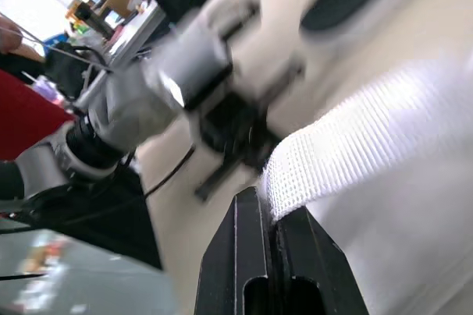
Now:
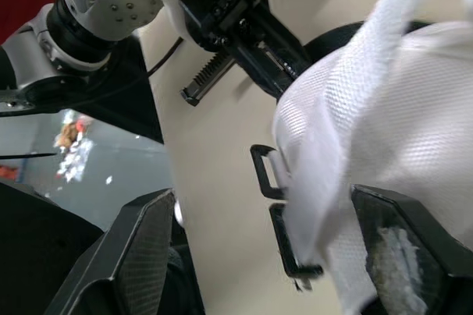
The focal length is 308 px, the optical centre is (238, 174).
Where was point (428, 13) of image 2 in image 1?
hidden
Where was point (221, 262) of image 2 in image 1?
out of view
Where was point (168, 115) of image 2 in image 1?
[175, 221]
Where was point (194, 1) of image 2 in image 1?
[221, 116]
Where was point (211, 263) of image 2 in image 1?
out of view
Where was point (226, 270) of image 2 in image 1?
out of view
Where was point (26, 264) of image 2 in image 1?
out of view
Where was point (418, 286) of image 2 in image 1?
on the gripper
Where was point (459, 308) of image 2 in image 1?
on the gripper
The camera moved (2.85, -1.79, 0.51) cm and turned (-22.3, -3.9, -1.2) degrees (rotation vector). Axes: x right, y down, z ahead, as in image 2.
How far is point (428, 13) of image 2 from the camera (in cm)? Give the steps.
Same point in image 1: hidden, so can't triangulate
Depth by eye: about 16.3 cm
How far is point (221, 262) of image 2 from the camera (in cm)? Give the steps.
Same point in image 1: out of view, so can't triangulate
Depth by eye: about 22.9 cm
